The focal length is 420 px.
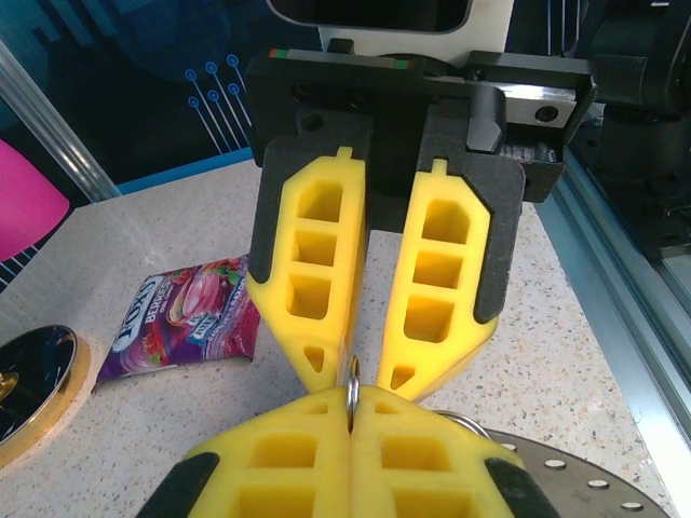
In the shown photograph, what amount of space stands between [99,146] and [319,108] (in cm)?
77.4

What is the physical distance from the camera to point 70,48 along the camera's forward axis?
628 mm

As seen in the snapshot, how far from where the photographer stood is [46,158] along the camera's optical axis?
707 millimetres

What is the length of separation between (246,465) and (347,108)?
0.090 metres

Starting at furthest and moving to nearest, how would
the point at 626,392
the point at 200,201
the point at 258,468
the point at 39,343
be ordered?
1. the point at 200,201
2. the point at 39,343
3. the point at 626,392
4. the point at 258,468

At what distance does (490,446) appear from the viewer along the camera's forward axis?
0.067 meters

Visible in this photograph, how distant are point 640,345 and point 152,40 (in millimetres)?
699

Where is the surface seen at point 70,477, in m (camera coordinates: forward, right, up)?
(0.323, -0.214, -0.171)

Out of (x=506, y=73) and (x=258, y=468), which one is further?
(x=506, y=73)

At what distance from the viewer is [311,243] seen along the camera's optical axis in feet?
0.344

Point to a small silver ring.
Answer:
[353, 378]

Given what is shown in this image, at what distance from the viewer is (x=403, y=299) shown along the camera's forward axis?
0.098m

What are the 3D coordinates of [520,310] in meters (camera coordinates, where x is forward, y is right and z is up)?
(0.306, 0.128, -0.038)

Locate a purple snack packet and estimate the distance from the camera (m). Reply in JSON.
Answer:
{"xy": [184, 317], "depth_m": 0.375}

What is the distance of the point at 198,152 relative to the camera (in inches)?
28.98

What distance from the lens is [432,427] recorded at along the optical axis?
0.073 meters

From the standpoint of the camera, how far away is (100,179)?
2.508ft

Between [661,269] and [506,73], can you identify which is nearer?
[506,73]

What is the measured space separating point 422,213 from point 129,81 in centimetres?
71.6
